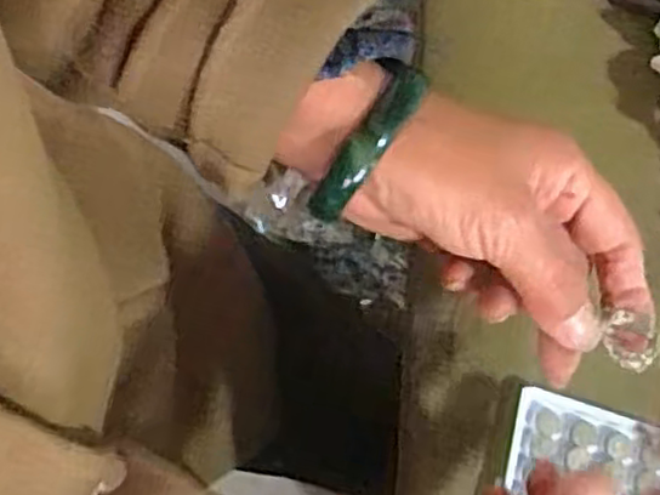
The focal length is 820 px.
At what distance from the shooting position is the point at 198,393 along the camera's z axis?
46.9 cm

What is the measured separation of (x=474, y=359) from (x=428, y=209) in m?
0.117

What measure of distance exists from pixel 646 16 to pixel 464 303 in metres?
0.172

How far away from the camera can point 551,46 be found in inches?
16.39

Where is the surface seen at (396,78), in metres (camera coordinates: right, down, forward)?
(0.024, -0.064, 0.300)

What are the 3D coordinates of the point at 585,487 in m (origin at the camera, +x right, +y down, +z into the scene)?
(0.078, 0.072, 0.267)

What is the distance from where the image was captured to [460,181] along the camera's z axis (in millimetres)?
286

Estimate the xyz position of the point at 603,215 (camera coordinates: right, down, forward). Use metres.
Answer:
(0.103, -0.014, 0.318)

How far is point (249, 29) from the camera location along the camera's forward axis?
278mm

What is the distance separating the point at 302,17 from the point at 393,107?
0.047 meters

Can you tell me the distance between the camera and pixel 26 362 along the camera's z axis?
0.241 m

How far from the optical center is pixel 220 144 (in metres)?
0.298

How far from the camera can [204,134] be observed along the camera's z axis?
0.298 meters

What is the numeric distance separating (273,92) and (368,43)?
39 mm

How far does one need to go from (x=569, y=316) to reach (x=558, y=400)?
3.26 inches

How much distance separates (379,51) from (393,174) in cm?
4.7

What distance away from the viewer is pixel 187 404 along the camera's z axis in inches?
18.06

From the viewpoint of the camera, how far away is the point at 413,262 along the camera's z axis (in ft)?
1.301
